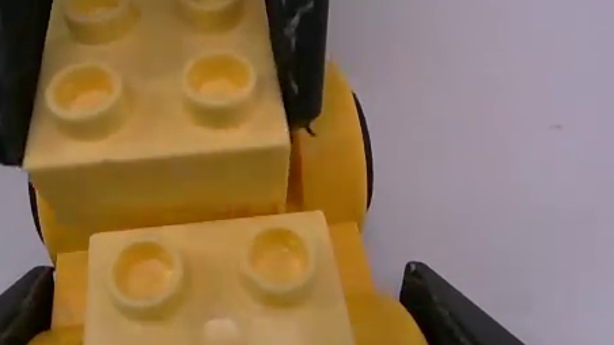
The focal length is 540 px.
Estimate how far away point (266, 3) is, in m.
0.08
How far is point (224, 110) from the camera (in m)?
0.07
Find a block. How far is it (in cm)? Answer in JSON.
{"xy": [218, 319], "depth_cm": 6.5}
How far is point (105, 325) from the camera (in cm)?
6.6
